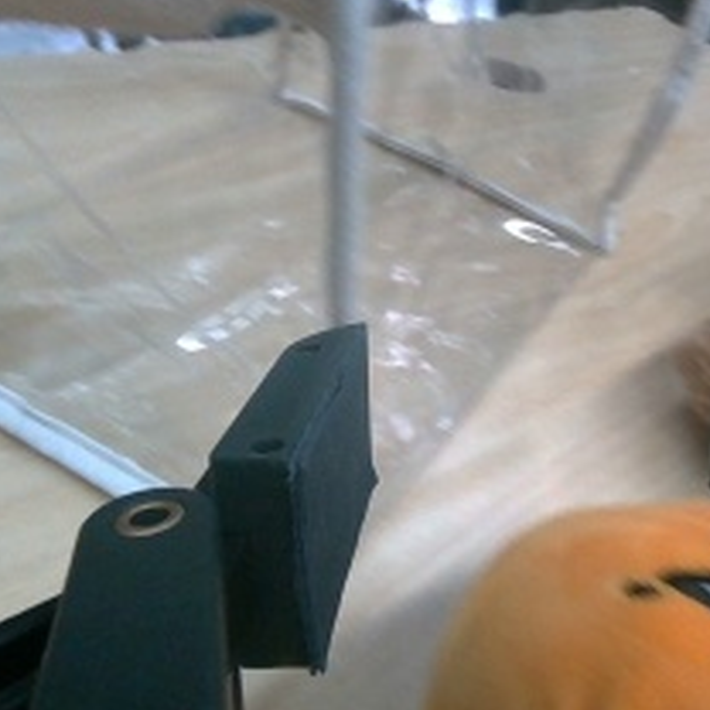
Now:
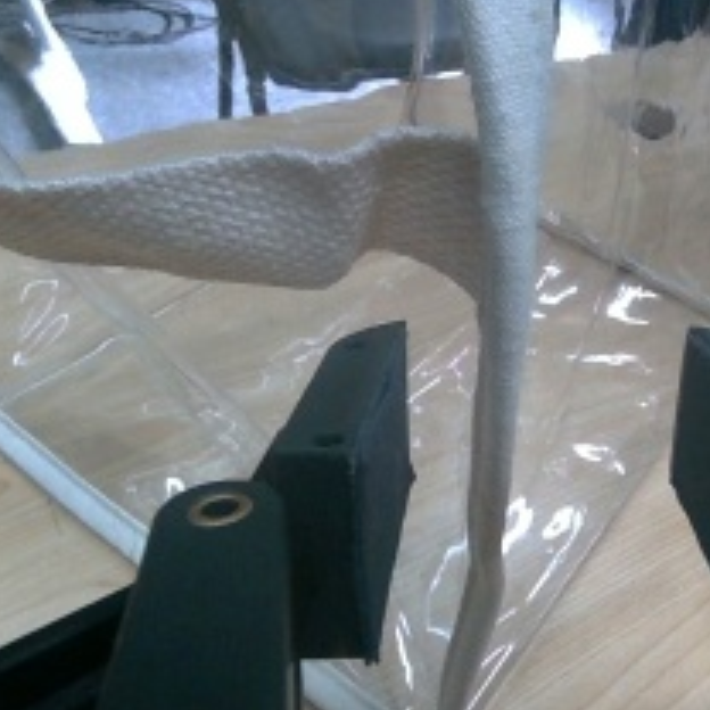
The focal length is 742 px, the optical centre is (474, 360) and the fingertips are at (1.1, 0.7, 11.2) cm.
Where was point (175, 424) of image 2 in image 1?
[48, 312]
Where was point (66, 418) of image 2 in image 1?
out of view
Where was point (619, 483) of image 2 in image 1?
[484, 368]
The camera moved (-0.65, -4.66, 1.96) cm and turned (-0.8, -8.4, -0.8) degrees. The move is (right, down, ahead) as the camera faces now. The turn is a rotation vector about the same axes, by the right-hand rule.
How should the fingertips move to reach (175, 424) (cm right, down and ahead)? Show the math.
Match in image 1: (48, 312)
Lens distortion: small
Corrected for the turn = (48, 312) rotated by (0.8, 8.4, 0.8) degrees = (183, 300)
Disparity in y = 300 - 424 = -124 px
Pixels from centre = 300 - 360 = -60 px
Depth = (focal length * move down - pixels from centre * move ahead) / disparity = (742 * (-4.66) - (-60) * 1.96) / (-124) = (-3457.72 - (-117.6)) / (-124) = -3340.12 / (-124) = 26.9 cm
Right of the camera = (x - centre x) * depth / focal length = (175 - 474) * 26.9 / 742 = -10.8 cm
Down from the camera = (y - centre y) * depth / focal length = (424 - 360) * 26.9 / 742 = 2.3 cm
Offset = (right, down, depth) - fingertips = (-10.8, 2.3, 26.9) - (1.1, 0.7, 11.2) = (-11.9, 1.6, 15.7) cm
Between the fingers? no
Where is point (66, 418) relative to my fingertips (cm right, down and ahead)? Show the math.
Match in image 1: out of view, so can't triangulate
Depth by eye ~ 26.3 cm
Right of the camera = (x - centre x) * depth / focal length = (66 - 474) * 26.3 / 742 = -14.5 cm
Down from the camera = (y - centre y) * depth / focal length = (418 - 360) * 26.3 / 742 = 2.1 cm
Offset = (right, down, depth) - fingertips = (-14.5, 2.1, 26.3) - (1.1, 0.7, 11.2) = (-15.6, 1.4, 15.1) cm
Between the fingers? no
